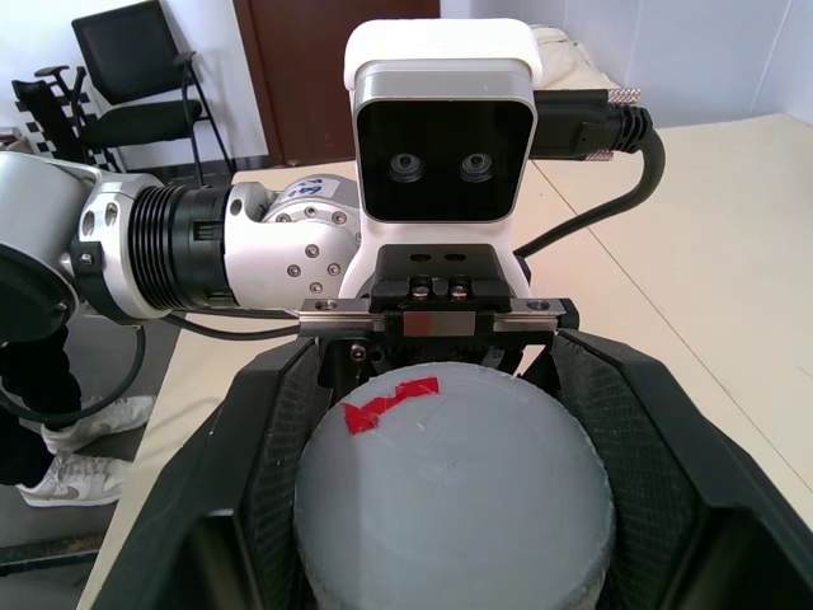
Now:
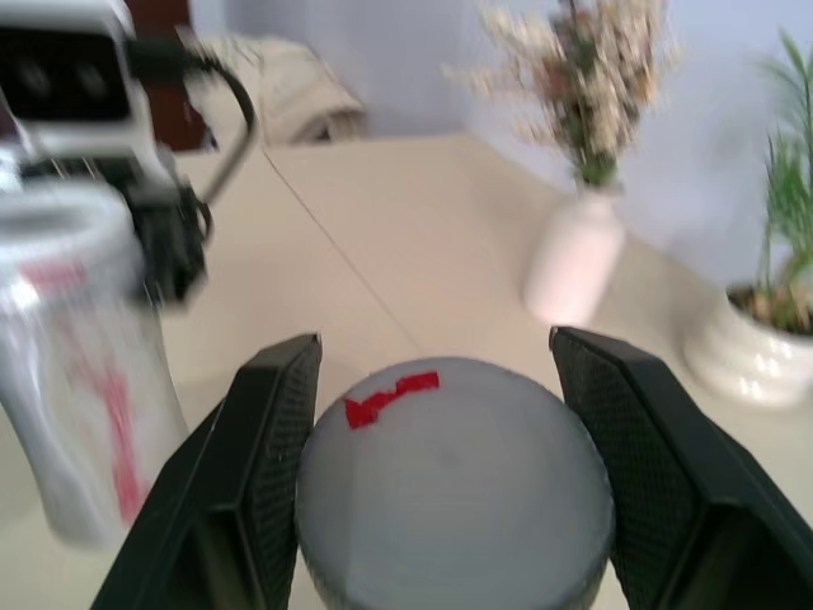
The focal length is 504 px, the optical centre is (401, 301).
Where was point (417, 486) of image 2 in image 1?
moved
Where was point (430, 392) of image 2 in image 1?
moved
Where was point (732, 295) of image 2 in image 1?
out of view
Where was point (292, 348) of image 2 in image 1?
on the gripper
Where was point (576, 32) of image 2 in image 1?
out of view
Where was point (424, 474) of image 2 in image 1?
moved
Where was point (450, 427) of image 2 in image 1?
moved
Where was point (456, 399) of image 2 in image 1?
moved
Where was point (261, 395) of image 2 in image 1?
on the gripper
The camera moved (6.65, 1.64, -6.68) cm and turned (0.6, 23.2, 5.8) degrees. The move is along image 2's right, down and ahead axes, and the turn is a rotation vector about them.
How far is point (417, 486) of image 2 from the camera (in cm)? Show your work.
Same point in image 1: it moved, so can't triangulate
Depth: about 7.2 cm
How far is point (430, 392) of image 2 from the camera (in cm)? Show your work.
Same point in image 1: it moved, so can't triangulate
Depth: about 8.4 cm
